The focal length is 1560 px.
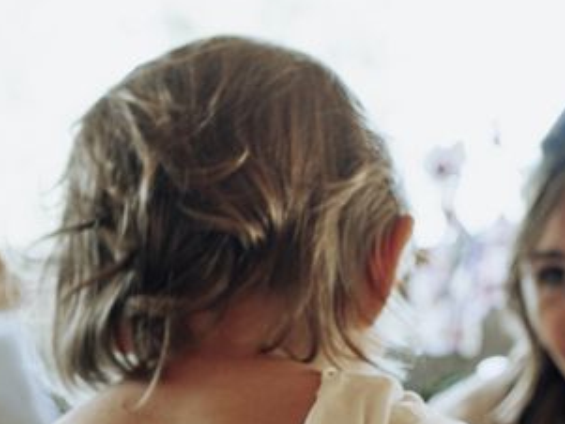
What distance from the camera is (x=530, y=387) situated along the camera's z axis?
66.6 inches

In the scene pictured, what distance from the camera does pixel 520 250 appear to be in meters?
1.59

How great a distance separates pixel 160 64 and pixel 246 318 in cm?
20

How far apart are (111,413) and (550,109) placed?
362 centimetres

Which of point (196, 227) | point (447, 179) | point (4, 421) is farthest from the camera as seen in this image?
point (4, 421)

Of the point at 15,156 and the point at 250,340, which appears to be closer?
the point at 250,340

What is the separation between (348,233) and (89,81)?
3819 millimetres

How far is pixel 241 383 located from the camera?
1.09 m

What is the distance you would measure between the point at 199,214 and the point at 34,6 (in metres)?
3.89

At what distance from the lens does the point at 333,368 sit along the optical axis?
111cm

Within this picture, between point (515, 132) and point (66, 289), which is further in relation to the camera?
point (515, 132)

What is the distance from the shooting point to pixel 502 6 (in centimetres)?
470

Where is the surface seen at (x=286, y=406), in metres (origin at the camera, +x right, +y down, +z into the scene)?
(0.00, 0.13, 1.08)

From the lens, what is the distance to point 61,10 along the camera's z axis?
4857 millimetres

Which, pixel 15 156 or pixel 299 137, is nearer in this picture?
pixel 299 137

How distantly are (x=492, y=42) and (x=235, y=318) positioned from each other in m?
3.67

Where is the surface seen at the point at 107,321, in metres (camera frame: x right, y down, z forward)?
(-0.13, 0.08, 1.15)

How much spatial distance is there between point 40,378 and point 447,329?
1528 mm

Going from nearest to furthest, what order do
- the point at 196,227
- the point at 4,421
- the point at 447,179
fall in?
1. the point at 196,227
2. the point at 447,179
3. the point at 4,421

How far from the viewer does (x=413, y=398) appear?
1.12 meters

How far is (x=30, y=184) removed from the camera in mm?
4860

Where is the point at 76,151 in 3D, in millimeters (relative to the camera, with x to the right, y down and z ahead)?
(-156, -46, 1182)

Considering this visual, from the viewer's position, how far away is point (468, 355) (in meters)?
2.59
